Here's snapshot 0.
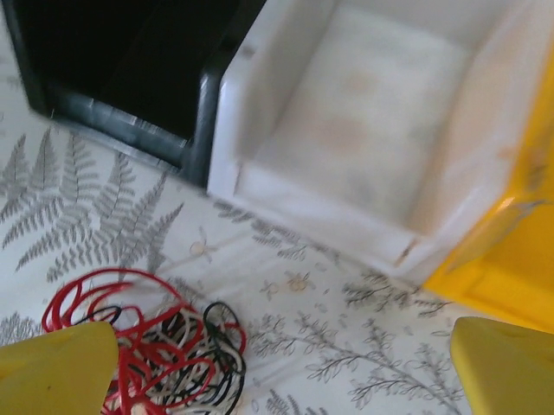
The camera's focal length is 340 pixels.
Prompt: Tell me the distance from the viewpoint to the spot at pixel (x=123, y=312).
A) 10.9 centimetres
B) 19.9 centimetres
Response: B)

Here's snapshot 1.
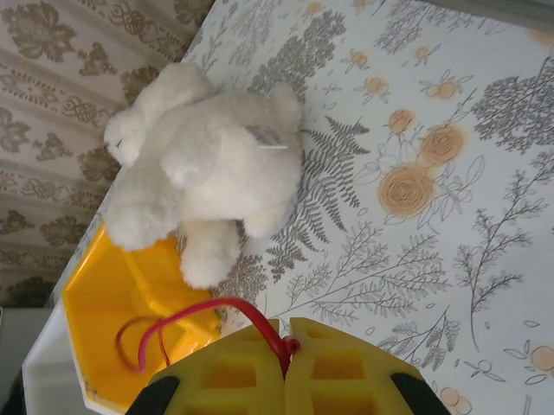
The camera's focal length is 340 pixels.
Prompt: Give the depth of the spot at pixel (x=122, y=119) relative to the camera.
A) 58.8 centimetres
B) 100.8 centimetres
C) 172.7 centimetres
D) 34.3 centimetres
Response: D)

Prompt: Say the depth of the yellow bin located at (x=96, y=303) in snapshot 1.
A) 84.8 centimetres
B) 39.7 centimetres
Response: B)

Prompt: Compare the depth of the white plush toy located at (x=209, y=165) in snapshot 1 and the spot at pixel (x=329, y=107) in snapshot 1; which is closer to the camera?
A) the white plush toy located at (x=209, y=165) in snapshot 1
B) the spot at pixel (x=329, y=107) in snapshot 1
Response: A)

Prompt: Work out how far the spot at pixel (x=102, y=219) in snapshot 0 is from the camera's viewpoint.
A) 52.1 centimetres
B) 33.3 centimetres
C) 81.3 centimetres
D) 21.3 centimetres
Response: D)

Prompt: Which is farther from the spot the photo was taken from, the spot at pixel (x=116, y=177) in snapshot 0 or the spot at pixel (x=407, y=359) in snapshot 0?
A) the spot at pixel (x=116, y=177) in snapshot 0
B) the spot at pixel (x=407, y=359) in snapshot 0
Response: A)

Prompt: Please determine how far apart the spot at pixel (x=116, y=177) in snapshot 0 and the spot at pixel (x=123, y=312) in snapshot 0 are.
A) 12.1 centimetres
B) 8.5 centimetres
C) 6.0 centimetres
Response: B)

